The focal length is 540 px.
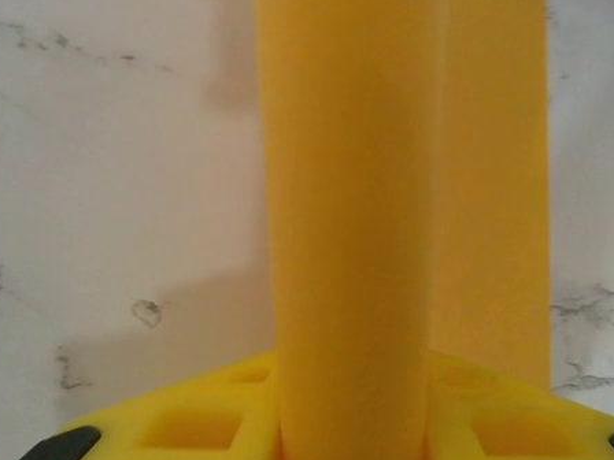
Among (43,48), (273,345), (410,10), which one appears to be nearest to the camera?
(410,10)

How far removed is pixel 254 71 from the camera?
0.091 m

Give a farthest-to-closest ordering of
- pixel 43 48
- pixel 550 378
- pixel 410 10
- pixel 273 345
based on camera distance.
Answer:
pixel 550 378 > pixel 273 345 > pixel 43 48 > pixel 410 10

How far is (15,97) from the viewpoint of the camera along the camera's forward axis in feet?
0.262

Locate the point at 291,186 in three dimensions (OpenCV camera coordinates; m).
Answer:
(-0.001, -0.004, 0.052)

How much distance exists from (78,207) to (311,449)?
0.051m

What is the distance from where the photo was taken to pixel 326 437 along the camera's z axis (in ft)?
0.203

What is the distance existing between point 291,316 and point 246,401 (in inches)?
0.82

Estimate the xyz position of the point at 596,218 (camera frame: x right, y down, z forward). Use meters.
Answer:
(0.072, -0.003, 0.127)

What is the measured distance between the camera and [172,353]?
0.315 feet

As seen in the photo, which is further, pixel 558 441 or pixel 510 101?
pixel 510 101

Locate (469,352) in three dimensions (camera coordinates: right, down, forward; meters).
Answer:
(0.034, 0.026, 0.112)

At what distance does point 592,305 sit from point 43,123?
128mm

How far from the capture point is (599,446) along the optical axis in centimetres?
5.9

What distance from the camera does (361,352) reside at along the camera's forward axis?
0.057m

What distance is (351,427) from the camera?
61 mm

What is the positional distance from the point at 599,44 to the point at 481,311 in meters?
0.068

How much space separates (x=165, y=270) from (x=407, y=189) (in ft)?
0.178

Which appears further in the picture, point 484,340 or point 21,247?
point 484,340

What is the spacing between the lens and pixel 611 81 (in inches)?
4.72

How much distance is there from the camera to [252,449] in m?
0.062

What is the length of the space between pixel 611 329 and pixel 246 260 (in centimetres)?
10.3

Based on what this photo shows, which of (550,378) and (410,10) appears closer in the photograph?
(410,10)
